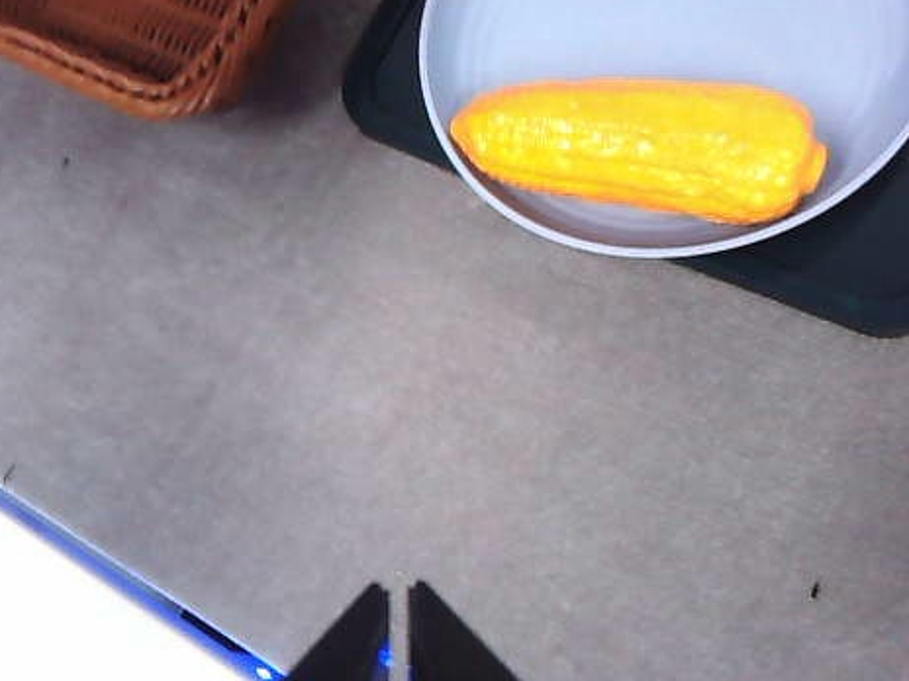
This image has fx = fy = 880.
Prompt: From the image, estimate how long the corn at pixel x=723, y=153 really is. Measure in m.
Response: It comes to about 0.137 metres.

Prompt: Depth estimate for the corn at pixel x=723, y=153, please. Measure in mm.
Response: Maybe 307 millimetres.

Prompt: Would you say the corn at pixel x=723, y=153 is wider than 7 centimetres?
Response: no

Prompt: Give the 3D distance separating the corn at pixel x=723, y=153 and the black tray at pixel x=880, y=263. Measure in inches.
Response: Approximately 3.1 inches.

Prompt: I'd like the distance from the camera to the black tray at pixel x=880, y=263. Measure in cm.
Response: Around 33.1 centimetres.

